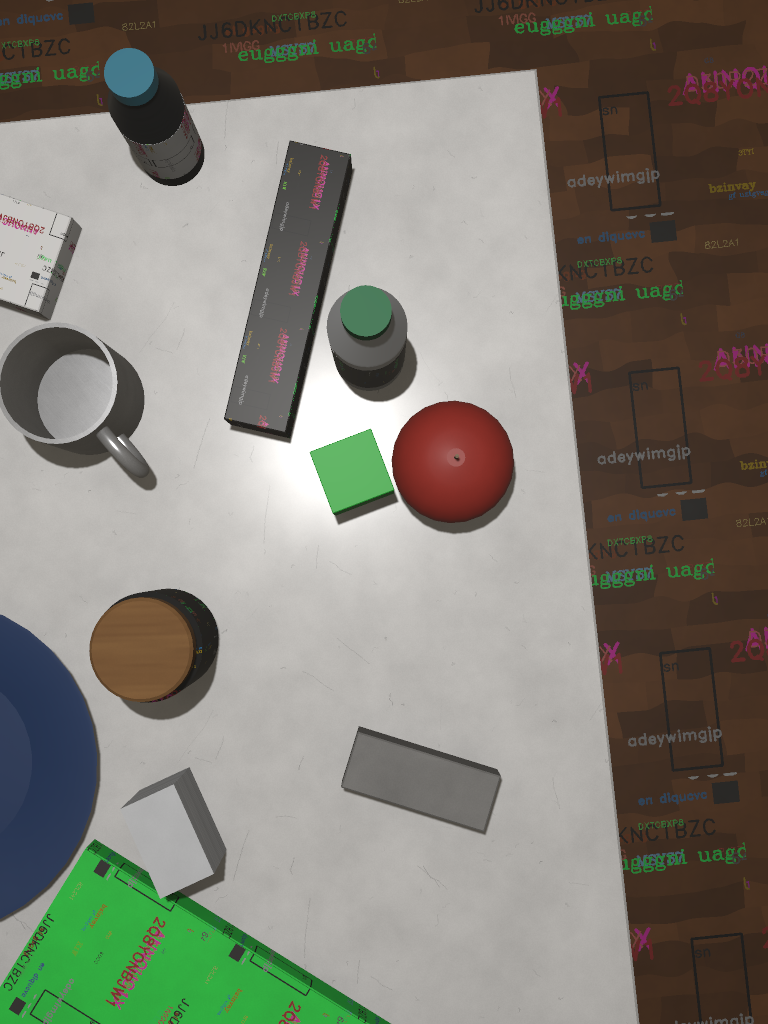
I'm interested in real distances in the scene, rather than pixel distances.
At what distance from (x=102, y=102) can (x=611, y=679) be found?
102.2 cm

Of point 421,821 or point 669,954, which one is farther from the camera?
point 669,954

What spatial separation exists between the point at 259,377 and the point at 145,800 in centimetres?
29.0

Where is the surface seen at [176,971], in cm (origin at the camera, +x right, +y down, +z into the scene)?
(-14.1, 31.2, 76.0)

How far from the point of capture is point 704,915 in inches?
57.29

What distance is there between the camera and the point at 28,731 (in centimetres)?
78.5

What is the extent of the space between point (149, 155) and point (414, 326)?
0.214 metres

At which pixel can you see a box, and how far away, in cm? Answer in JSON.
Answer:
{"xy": [289, 289], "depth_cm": 76.4}

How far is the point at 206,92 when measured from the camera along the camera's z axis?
1495 millimetres

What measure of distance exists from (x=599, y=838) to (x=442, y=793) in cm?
12.1

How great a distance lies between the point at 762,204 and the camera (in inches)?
58.64

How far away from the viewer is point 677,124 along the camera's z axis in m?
1.493

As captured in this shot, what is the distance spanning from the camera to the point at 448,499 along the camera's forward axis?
0.727 meters

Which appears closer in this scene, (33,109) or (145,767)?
(145,767)

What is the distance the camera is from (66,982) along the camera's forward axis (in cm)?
76.0

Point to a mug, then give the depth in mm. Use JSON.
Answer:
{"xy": [73, 393], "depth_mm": 794}

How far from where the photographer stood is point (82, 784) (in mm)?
773

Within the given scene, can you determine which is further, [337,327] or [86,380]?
[86,380]

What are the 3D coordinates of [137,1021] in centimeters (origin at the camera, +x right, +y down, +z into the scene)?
(-16.7, 34.6, 75.9)
